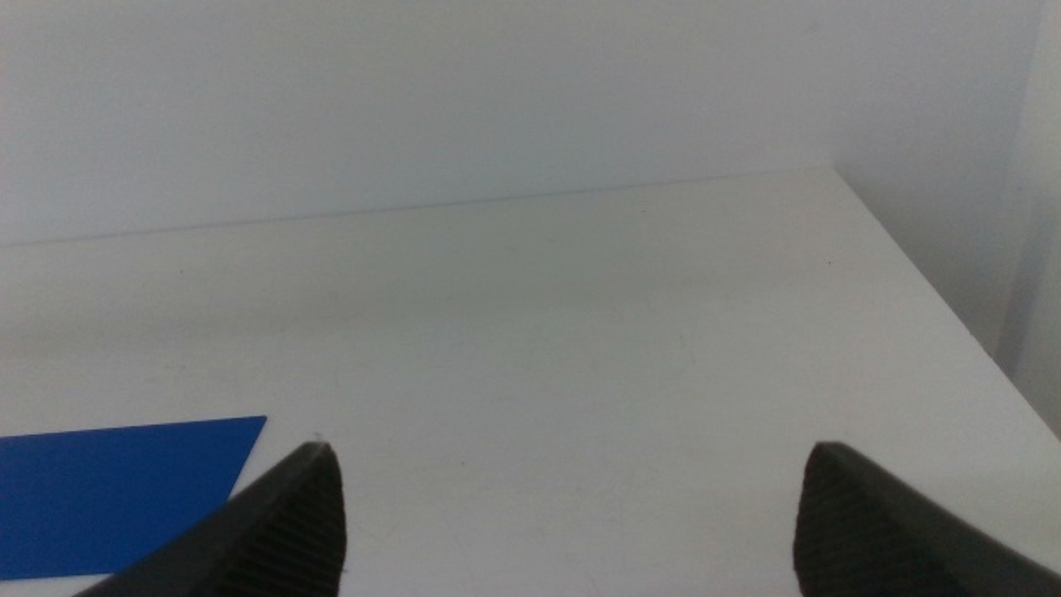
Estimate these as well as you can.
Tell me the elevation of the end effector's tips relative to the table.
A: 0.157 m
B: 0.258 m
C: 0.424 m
A
